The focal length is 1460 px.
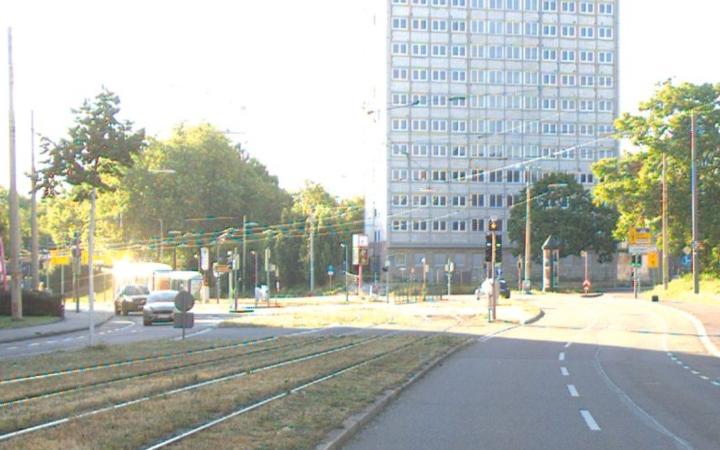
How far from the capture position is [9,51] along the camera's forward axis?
62.2m

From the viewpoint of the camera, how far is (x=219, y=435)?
47.0 ft

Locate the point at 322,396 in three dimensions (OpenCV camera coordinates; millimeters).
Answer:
(-505, 2222, 19916)

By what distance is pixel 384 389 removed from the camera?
2291cm

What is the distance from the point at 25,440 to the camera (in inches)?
530

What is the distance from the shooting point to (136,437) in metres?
13.8

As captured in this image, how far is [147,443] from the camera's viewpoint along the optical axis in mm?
13466

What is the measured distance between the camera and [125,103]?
117ft

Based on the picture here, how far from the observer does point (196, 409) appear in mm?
17240

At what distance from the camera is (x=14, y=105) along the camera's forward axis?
205 feet
